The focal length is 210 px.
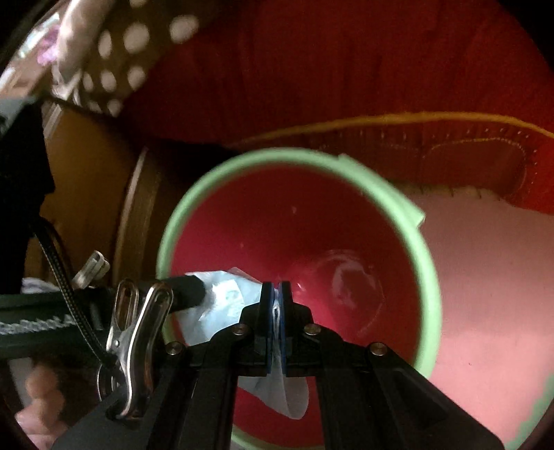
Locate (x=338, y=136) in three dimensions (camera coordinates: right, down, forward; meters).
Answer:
(0.067, -0.104, 0.210)

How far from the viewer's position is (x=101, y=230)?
0.212m

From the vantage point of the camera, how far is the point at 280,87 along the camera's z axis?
0.157 m

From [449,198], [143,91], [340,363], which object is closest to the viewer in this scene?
[340,363]

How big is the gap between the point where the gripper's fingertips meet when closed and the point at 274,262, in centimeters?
20.0

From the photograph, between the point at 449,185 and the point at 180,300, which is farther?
the point at 449,185

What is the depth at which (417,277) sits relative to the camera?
0.290ft

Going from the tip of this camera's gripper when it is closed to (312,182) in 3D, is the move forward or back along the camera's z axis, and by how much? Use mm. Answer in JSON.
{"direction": "forward", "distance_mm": 35}

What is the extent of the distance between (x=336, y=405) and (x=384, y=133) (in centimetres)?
22.9

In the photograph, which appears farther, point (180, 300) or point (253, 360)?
point (180, 300)

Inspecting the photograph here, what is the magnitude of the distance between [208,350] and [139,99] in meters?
0.251

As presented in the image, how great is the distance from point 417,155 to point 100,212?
406mm

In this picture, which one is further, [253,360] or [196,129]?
[196,129]

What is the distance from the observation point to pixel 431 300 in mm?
78

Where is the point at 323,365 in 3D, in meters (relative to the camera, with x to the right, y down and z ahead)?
(0.016, 0.045, 0.061)

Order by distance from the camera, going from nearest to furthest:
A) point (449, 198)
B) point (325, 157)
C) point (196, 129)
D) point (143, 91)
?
point (325, 157)
point (143, 91)
point (196, 129)
point (449, 198)

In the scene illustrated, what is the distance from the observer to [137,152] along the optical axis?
24.5 cm

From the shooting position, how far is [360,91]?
0.144m

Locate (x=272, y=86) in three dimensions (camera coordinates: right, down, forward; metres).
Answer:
(-0.004, -0.129, 0.157)

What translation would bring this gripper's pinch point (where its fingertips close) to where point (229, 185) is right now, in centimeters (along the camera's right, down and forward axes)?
(-4.4, -7.9, 5.9)

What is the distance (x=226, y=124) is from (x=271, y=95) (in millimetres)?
73

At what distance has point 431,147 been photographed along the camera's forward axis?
0.180 metres

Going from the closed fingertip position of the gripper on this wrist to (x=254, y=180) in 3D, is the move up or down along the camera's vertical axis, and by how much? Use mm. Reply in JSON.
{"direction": "up", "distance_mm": 82}

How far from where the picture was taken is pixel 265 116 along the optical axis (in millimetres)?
199

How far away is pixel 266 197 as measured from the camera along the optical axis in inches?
8.22

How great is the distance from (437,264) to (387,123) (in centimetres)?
23.7

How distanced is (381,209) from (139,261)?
0.303 metres
